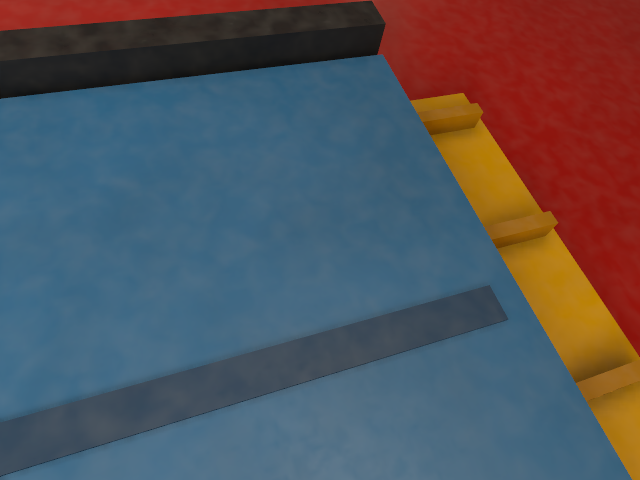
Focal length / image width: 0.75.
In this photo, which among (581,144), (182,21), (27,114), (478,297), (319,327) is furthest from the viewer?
(581,144)

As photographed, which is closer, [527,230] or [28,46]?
[28,46]

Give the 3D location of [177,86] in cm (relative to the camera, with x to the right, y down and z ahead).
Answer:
(-26.8, -28.9, 91.4)

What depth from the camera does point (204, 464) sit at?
58.7cm

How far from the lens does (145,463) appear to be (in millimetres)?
580

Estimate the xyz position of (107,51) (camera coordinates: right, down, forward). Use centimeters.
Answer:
(-37.4, -33.2, 85.5)

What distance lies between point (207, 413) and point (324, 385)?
0.156 m

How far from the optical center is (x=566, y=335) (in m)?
0.894

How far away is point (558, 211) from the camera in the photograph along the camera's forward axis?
48.19 inches

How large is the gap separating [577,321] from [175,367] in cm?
72.7

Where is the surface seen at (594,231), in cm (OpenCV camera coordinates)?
(68.1, -2.1, 120.5)

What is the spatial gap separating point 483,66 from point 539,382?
110.2cm

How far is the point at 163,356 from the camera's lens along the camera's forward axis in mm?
648

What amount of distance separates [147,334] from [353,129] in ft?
1.697

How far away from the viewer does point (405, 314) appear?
2.374 feet

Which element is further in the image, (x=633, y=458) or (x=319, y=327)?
(x=633, y=458)

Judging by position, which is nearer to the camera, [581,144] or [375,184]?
[375,184]

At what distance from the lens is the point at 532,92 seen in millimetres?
1460

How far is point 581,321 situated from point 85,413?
0.844m

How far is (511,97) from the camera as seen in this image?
1435mm

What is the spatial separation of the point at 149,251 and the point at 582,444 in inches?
26.34

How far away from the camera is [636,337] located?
1.062 metres

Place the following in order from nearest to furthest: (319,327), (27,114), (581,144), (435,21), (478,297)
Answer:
(319,327) < (478,297) < (27,114) < (581,144) < (435,21)
